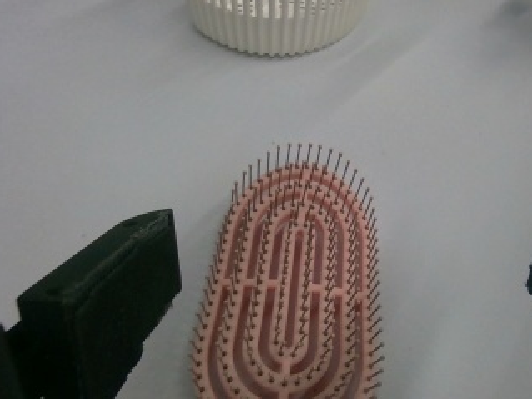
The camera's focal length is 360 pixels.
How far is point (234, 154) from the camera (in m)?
0.21
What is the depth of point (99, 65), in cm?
23.4
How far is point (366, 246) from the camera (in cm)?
17.5
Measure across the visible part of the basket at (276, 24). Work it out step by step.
Actual size: about 11.7 cm
Opposite edges: (195, 27), (354, 27)
Size in pixels = 354 - 195 = 159 px
